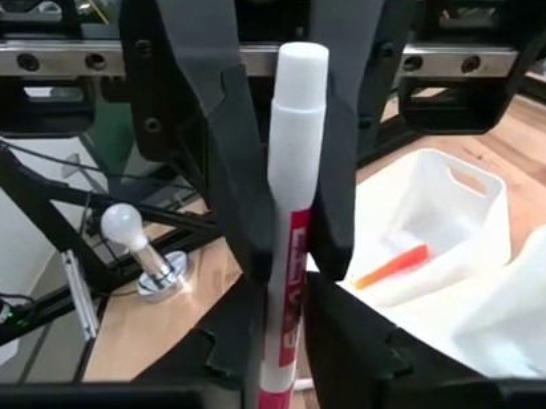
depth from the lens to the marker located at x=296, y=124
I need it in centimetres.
8 cm from the camera.
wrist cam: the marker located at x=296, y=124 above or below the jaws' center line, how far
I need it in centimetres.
Nudge it 4 cm up.
